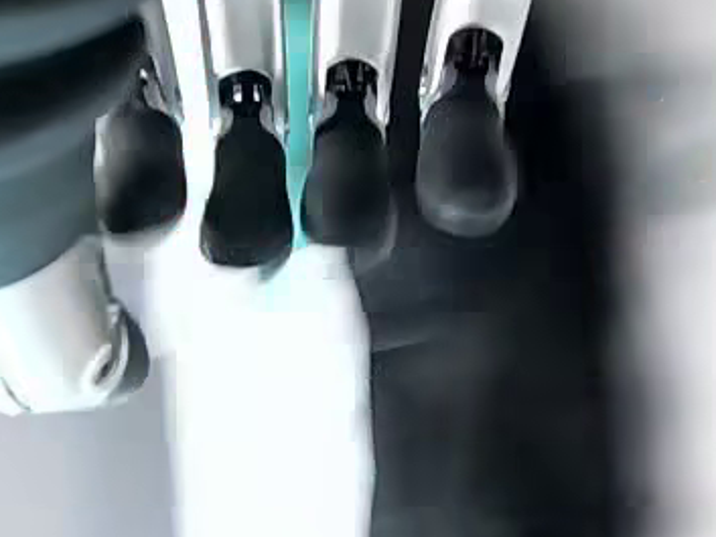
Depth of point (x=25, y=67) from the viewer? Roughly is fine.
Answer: Depth: 6 cm.
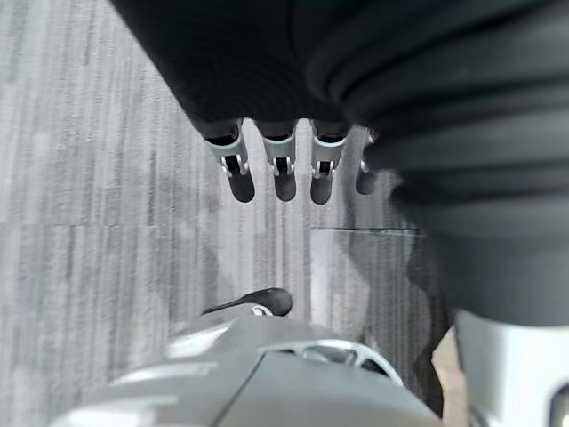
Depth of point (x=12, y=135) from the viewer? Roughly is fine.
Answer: Depth: 49 cm.
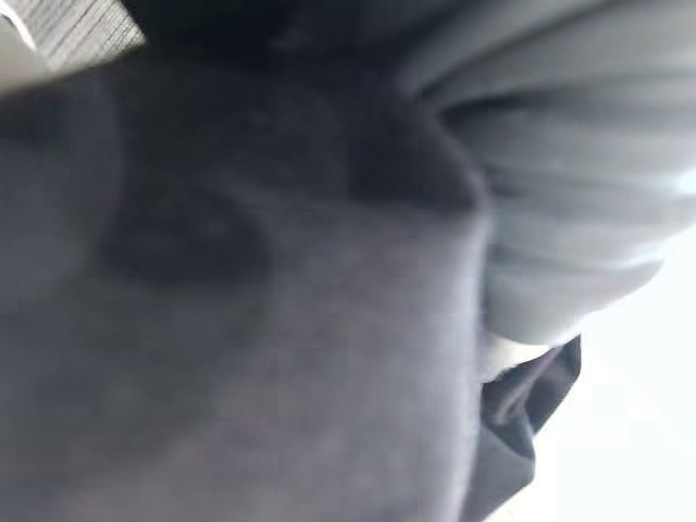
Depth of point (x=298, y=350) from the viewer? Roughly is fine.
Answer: Depth: 7 cm.
